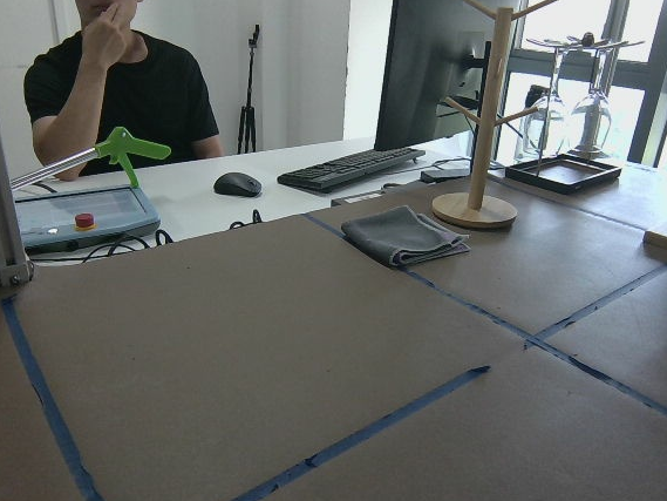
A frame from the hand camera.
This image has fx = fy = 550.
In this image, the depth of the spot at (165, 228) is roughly 100.2 cm.
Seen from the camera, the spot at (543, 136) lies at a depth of 110.8 cm.
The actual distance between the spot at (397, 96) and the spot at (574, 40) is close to 30.9 cm.
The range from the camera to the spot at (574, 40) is 91.9 cm.
